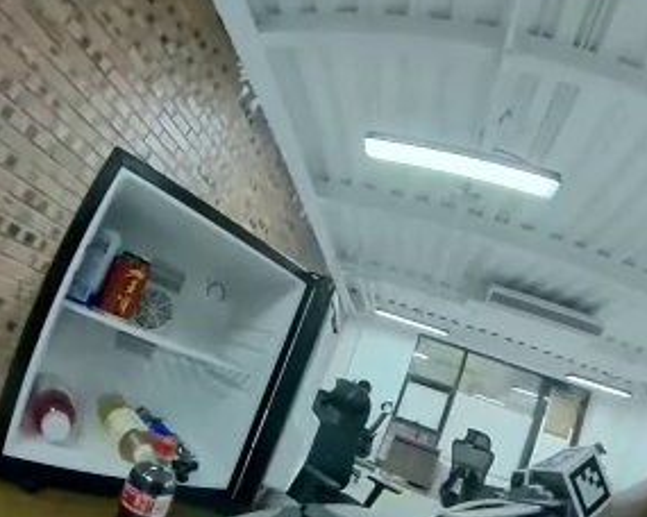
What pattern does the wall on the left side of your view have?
Small bricks in varied tan and brown tones

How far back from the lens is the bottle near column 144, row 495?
The bottle near column 144, row 495 sits about 0.30 meters away.

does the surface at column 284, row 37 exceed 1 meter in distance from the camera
Yes

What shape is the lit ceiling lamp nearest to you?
A long, narrow bar

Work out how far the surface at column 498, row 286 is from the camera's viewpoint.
Roughly 4.10 meters from the viewpoint.

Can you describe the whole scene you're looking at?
The view is tilted and shows an open mini fridge with drinks inside, set against a brick-patterned wall, with a red-capped bottle of dark drink in front of it. Beyond it is an office-like room with black chairs, a glass partition and a white ceiling with long lights. A block with a black-and-white marker is visible at the lower right.

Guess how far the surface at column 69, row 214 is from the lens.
The surface at column 69, row 214 sits about 1.18 meters away.

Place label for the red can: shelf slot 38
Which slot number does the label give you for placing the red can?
The label says the red can goes in shelf slot 38.

